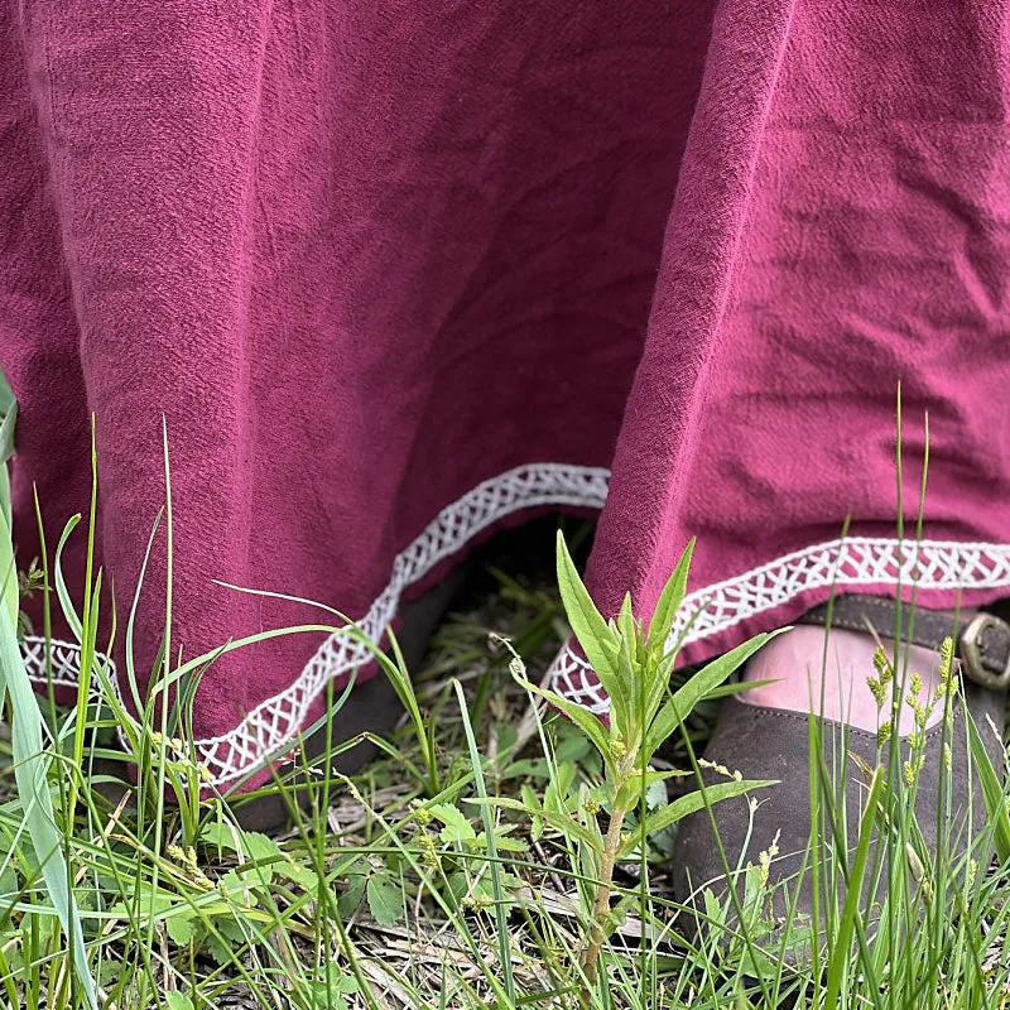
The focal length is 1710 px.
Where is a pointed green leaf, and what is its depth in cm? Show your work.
Position in the image: (691, 807)
Edges: (621, 846), (774, 779)
Size in pixels = √((774 - 621)² + (846 - 779)²) = 167 px
Real size ≈ 4.6 cm
Distance = focal length × real size / size in pixels = 1710 × 4.6 / 167 = 47.1 cm
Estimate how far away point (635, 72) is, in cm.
58.3
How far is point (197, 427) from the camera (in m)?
0.518
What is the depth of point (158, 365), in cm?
50.8
